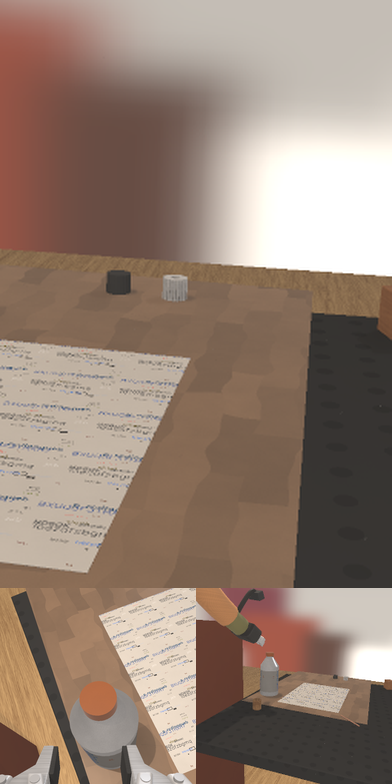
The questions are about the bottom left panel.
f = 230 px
Q: Report the depth value at the bottle @ column 104, row 723. No need to be exact.
A: Close to 196 mm.
Q: Which object has the greater depth, point column 8, row 651 or point column 178, row 588?
A: Point column 8, row 651 is the more distant one.
Q: Can you tell how far point column 71, row 666 is from the camera? No need to be exact.
A: Somewhere near 389 mm.
Q: Would point column 147, row 721 be farther from the viewpoint than point column 120, row 718?
A: Yes.
Q: how about point column 97, row 685, is it farther than 110 mm from the camera
A: Yes.
Q: Need depth of point column 82, row 643 from the camera. No need to be exact.
A: Roughly 409 mm from the viewpoint.
